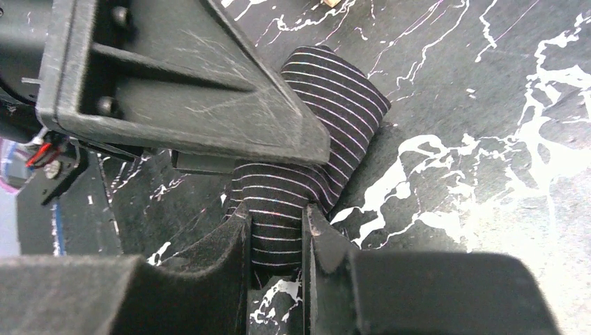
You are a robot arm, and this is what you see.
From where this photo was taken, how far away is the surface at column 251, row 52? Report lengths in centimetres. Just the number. 10.6
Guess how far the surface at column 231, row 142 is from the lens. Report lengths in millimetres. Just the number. 102
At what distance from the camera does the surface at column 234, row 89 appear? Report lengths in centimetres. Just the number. 10.5
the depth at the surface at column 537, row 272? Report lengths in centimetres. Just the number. 11.6
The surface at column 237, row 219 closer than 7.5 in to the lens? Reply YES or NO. YES
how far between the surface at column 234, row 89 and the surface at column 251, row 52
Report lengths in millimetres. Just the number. 14
